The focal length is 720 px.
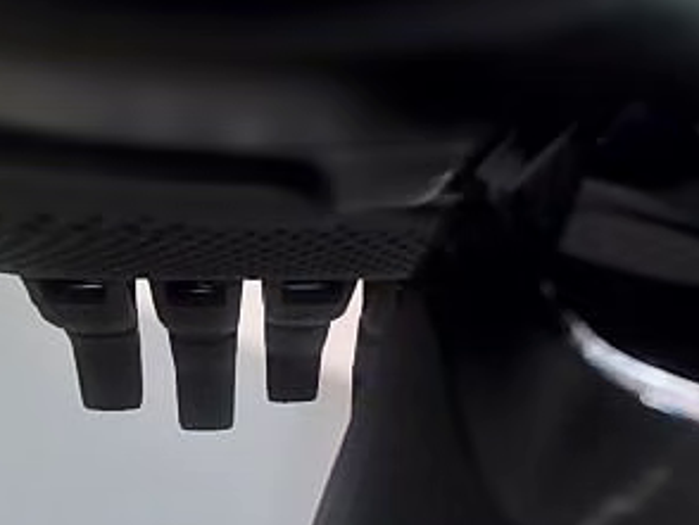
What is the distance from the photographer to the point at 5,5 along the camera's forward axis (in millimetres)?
48

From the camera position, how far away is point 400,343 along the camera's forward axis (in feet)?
0.23

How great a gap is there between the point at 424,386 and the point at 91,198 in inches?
1.36

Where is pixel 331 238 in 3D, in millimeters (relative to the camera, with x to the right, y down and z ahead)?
(-2, -2, 74)

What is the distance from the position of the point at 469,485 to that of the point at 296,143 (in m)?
0.03

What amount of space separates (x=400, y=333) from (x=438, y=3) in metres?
0.03

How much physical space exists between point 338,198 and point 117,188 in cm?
1.9

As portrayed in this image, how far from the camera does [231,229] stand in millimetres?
72

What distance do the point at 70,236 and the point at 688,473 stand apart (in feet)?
0.20

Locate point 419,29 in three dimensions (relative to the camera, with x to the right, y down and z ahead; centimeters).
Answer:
(0.5, -1.6, 5.2)

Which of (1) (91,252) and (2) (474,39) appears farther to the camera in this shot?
(1) (91,252)

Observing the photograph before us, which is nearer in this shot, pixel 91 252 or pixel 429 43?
pixel 429 43

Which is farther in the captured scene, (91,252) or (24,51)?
(91,252)

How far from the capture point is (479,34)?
0.05 meters

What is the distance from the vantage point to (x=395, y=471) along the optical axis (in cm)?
6.7

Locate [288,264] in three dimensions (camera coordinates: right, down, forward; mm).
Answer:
(-7, 0, 82)

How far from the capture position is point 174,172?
0.06 m

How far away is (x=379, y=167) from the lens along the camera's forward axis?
62mm

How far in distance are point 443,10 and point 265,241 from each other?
0.03 m

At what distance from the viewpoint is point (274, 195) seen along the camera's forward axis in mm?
64

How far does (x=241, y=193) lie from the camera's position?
6.4 cm
